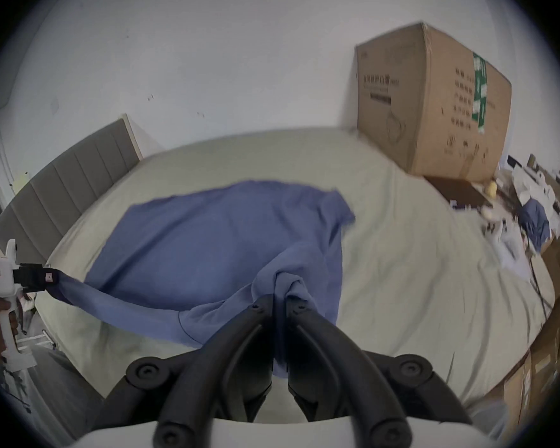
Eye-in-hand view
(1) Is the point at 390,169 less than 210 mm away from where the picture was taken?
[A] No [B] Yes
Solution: A
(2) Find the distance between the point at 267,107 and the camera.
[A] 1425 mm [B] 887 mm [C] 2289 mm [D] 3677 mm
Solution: B
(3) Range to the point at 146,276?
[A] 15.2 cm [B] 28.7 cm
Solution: B
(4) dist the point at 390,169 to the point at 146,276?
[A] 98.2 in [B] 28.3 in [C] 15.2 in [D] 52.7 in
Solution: B
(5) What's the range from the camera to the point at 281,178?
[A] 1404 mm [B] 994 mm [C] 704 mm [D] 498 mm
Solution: D
